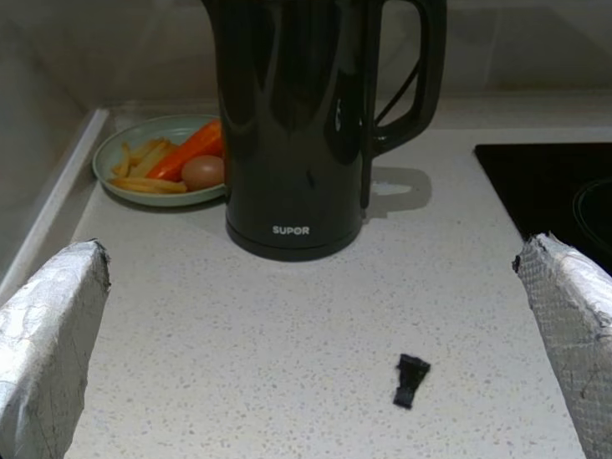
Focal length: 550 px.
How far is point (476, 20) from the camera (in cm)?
64.8
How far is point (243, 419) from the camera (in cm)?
39.3
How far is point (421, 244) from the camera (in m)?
0.539
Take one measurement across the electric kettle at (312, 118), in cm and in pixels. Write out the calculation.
True size ≈ 18.6 cm
Edges: (220, 118), (431, 118)
Apparent size = 431 − 220 = 211 px
